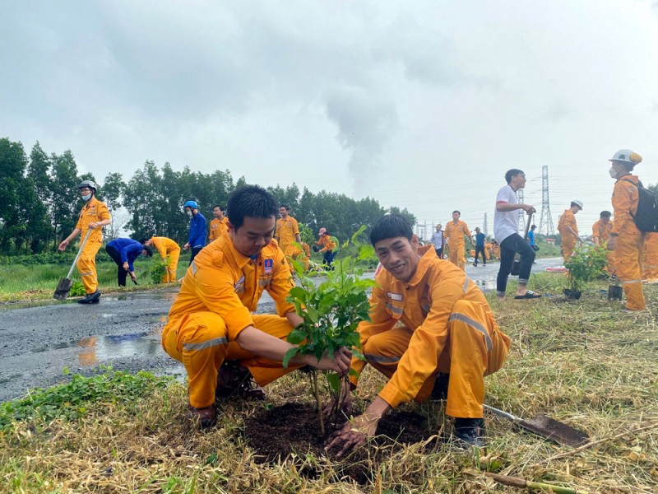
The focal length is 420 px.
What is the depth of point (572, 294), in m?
6.92
